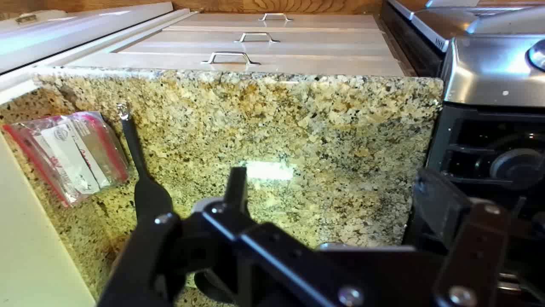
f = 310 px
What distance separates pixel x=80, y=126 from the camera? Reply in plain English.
Depth: 23.5 inches.
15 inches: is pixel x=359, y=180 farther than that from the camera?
Yes.
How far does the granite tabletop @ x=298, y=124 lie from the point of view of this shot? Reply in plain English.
Estimated at 22.5 inches.
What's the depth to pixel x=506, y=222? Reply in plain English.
Depth: 4.4 inches.
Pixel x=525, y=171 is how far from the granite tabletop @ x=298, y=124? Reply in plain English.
Estimated: 15.7 inches.
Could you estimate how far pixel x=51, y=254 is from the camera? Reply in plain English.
Maybe 27.6 inches.
